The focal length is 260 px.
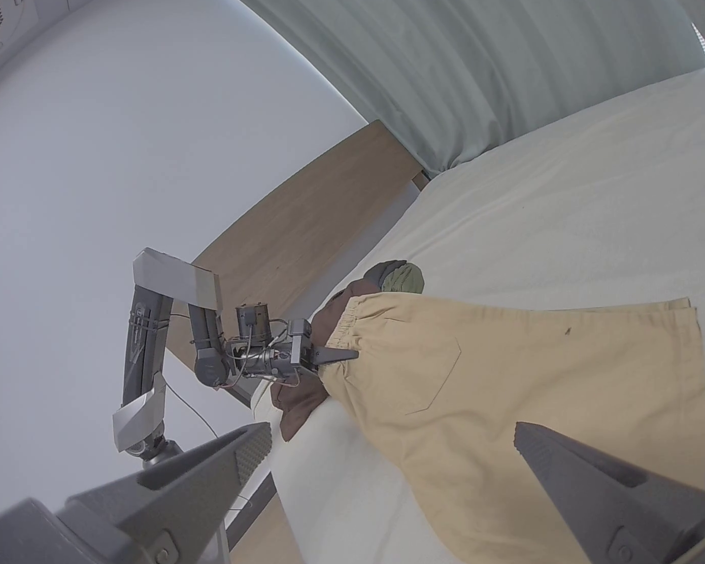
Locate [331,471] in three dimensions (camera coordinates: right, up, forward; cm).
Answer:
(-4.1, -29.1, 35.1)

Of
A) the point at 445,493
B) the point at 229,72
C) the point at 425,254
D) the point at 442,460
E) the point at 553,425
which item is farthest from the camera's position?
the point at 229,72

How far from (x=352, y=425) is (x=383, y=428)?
0.119m

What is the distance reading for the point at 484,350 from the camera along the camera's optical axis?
0.286 metres

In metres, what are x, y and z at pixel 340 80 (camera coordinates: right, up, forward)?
(-0.100, 1.119, 1.272)

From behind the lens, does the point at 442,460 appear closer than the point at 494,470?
No

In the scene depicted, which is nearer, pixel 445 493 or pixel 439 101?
pixel 445 493

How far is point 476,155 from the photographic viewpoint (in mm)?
1148

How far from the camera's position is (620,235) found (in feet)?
0.791

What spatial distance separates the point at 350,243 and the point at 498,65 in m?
1.031

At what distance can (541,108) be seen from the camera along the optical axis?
0.803 metres

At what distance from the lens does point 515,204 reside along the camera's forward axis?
20.78 inches

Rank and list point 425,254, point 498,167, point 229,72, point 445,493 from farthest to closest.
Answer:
point 229,72
point 498,167
point 425,254
point 445,493

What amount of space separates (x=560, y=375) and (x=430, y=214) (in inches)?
32.53

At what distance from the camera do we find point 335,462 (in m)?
0.360

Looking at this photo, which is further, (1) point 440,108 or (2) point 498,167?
(1) point 440,108

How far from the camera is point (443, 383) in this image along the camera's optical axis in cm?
29.3

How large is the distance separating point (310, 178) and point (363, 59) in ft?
2.332

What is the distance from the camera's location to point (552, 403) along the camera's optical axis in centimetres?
18.1

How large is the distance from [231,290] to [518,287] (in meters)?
0.966

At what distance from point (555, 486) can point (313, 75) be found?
1.790 m

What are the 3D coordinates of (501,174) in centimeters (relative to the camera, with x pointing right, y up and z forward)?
(47.9, 36.2, 74.4)

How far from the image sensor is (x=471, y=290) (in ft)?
1.411
